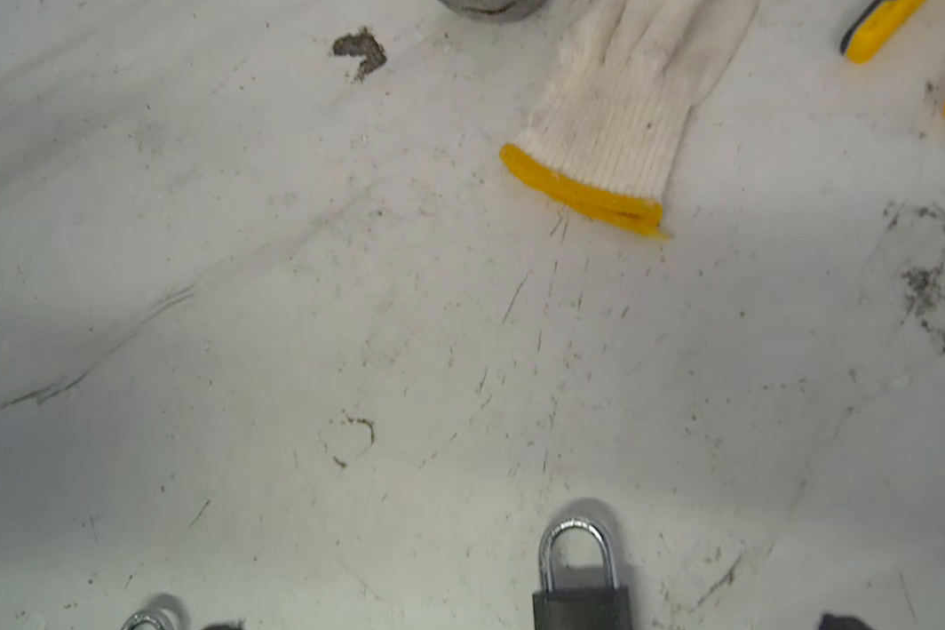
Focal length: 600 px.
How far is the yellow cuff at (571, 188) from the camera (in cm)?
23.8
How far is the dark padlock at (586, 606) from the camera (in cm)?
19.2
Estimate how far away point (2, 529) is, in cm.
27.4
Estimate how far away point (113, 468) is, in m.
0.27
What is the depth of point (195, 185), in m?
0.29
